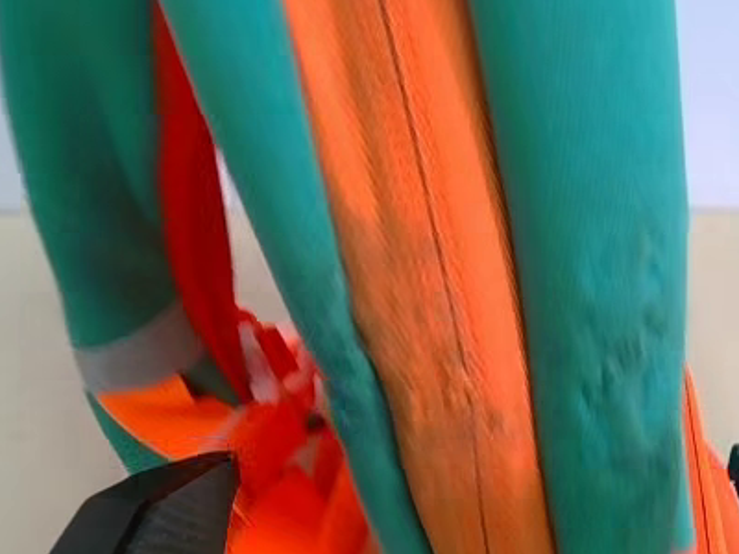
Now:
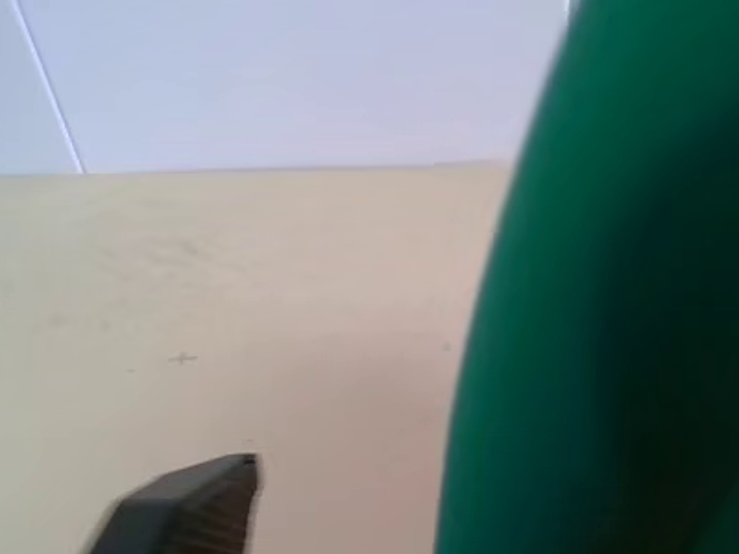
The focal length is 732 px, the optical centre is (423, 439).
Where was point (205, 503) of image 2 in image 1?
on the gripper
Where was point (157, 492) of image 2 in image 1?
on the gripper
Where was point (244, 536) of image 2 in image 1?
on the gripper
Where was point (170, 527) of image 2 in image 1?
on the gripper
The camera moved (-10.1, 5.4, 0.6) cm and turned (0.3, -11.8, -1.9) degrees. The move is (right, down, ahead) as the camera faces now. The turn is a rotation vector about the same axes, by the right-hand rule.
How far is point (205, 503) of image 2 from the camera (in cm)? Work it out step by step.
Match in image 1: it moves with the camera, so can't triangulate
Estimated depth ≈ 7.9 cm
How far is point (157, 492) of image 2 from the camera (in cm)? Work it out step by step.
Match in image 1: it moves with the camera, so can't triangulate
Estimated depth ≈ 8.0 cm
